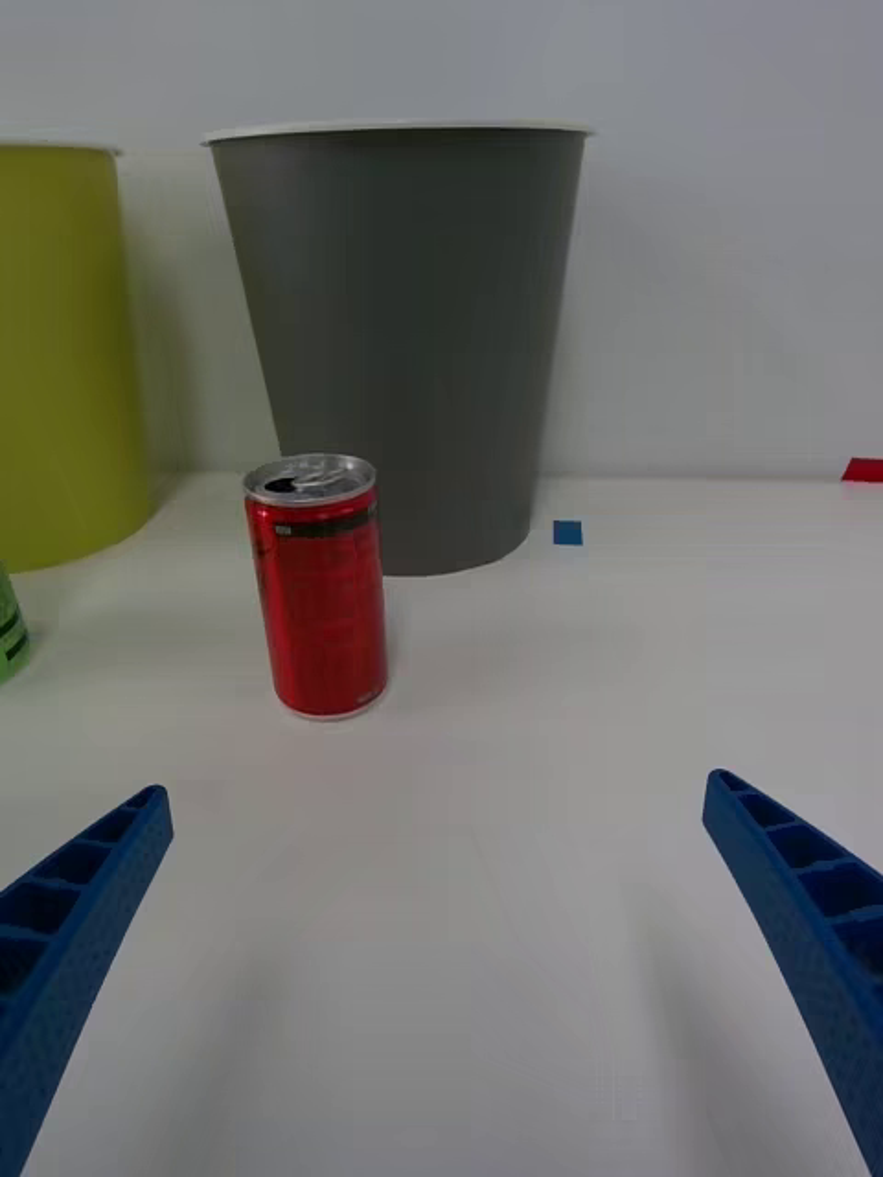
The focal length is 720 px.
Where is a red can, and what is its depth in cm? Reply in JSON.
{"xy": [315, 583], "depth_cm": 28.3}
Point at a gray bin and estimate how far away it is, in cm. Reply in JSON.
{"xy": [401, 331], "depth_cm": 35.8}
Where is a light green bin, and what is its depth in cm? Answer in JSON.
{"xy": [65, 350], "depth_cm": 40.4}
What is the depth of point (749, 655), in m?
0.355
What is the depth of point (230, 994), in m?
0.209
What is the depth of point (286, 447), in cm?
43.1
